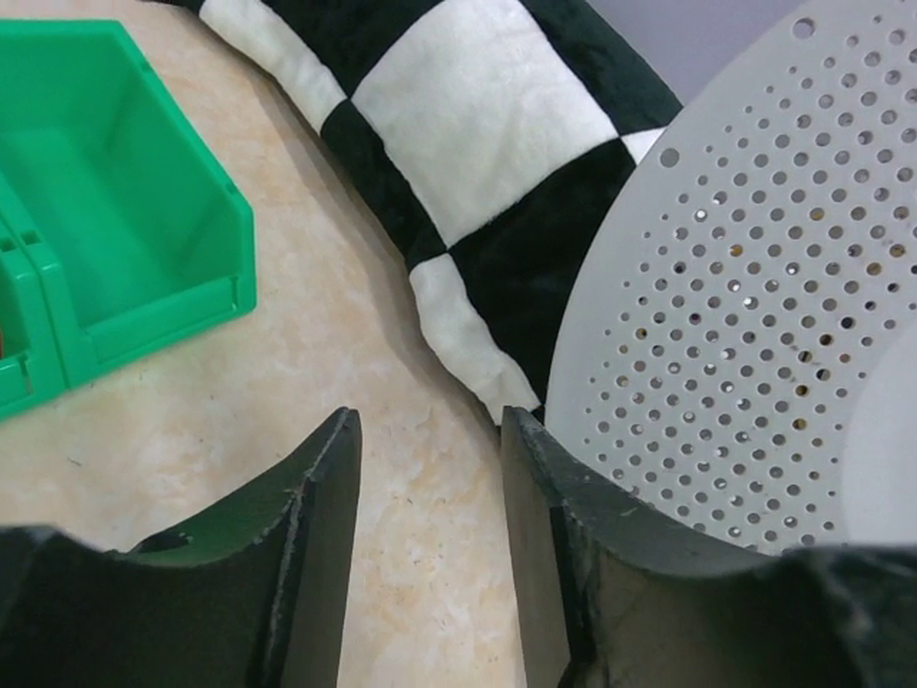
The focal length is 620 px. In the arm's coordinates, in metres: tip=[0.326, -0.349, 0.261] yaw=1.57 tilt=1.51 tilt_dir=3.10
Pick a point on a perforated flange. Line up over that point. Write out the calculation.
Perforated flange: pixel (798, 304)
Going straight down, the gripper lands at: (158, 614)
Offset right in the image: about 0.028 m
Offset up in the image: about -0.001 m
Image right, in the arm's axes = (cos(yaw), sin(yaw)) = (cos(1.57), sin(1.57)) = (0.001, 1.000)
Image up, in the arm's axes = (-sin(yaw), cos(yaw)) = (-1.000, 0.001)
Move = offset right * image right + offset up * image up = 0.028 * (0.001, 1.000) + (-0.001) * (-1.000, 0.001) = (0.001, 0.028) m
New position = tip + move = (0.326, -0.349) + (0.001, 0.028) = (0.327, -0.321) m
Length of the move = sqrt(0.001^2 + 0.028^2) = 0.028 m
Lined up to begin with (within 0.02 m)? 0.028 >= 0.02, so no
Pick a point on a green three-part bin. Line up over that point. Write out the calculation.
Green three-part bin: pixel (5, 128)
Going straight down, the gripper lands at: (158, 614)
Offset right in the image: about -0.159 m
Offset up in the image: about 0.247 m
Image right, in the arm's axes = (cos(yaw), sin(yaw)) = (cos(1.57), sin(1.57)) = (0.001, 1.000)
Image up, in the arm's axes = (-sin(yaw), cos(yaw)) = (-1.000, 0.001)
Move = offset right * image right + offset up * image up = -0.159 * (0.001, 1.000) + 0.247 * (-1.000, 0.001) = (-0.247, -0.159) m
New position = tip + move = (0.326, -0.349) + (-0.247, -0.159) = (0.079, -0.508) m
Length of the move = sqrt((-0.247)^2 + (-0.159)^2) = 0.294 m
Lined up to begin with (within 0.02 m)? 0.294 >= 0.02, so no
